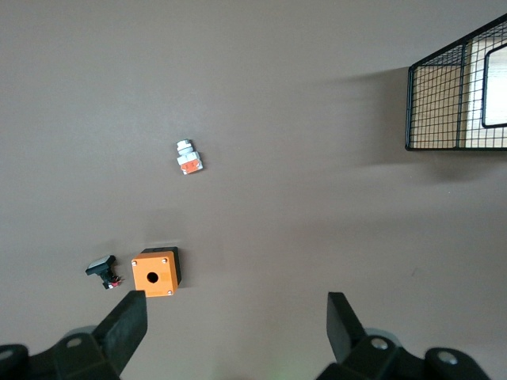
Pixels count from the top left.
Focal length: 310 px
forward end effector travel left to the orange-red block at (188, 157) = 421 mm
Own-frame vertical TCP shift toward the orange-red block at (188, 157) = Up
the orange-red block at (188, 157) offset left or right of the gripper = 116 mm left
